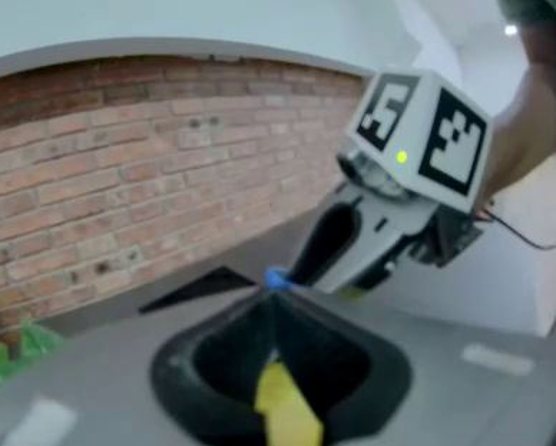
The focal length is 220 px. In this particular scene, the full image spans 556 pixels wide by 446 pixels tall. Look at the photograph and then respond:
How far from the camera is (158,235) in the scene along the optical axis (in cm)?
60.5

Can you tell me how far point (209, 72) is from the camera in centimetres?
59.1

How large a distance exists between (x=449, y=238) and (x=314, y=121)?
0.926 metres

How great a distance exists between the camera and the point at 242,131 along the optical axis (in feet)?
2.336

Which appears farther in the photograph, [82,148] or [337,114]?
[337,114]

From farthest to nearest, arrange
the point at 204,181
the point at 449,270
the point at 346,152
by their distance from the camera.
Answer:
the point at 204,181 > the point at 449,270 > the point at 346,152

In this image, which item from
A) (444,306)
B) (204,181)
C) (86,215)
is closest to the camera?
(444,306)

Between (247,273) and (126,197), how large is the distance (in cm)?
39.7

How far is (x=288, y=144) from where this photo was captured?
0.845 meters

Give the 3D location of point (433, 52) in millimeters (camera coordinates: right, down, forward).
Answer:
(1870, -1906, 1700)

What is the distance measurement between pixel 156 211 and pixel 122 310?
28.7 cm

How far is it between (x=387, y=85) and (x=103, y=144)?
2.174 ft

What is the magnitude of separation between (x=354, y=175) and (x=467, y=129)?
0.287ft

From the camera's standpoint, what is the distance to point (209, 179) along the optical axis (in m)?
0.673

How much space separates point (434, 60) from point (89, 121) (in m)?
3.059

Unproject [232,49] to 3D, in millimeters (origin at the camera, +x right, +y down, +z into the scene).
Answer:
(-147, -549, 541)

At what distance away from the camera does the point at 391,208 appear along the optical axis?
13.5cm

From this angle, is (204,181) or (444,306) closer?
(444,306)

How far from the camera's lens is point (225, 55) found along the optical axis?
0.578 m

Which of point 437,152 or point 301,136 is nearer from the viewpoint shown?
point 437,152

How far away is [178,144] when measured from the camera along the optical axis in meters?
0.590

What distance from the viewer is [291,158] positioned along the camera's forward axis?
0.866m

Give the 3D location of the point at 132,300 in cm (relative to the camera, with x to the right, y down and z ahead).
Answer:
(-38.6, 22.2, 51.8)
